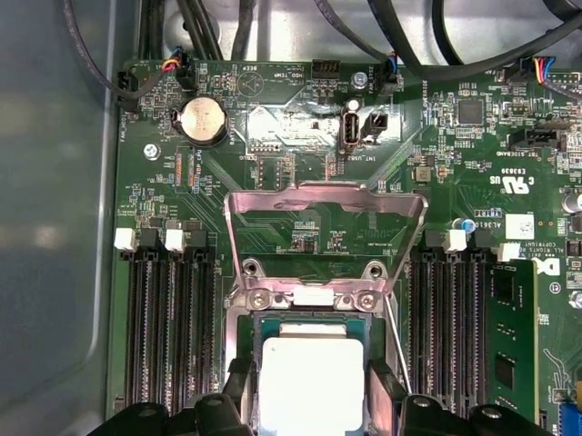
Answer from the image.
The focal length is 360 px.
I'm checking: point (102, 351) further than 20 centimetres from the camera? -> No
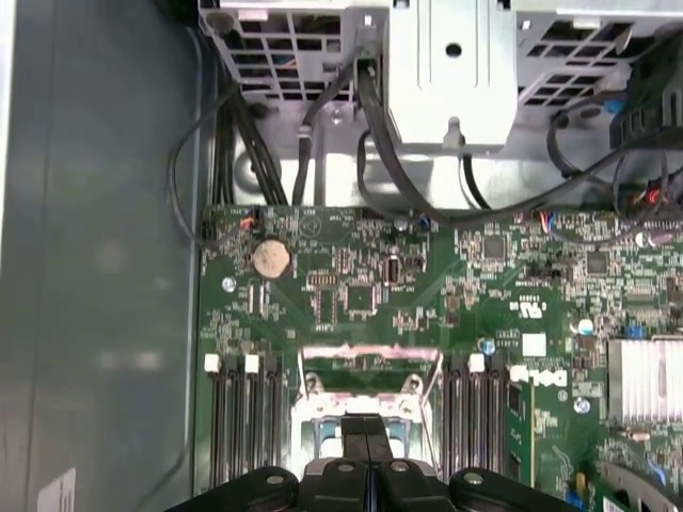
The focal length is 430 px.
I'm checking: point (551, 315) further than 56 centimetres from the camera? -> No
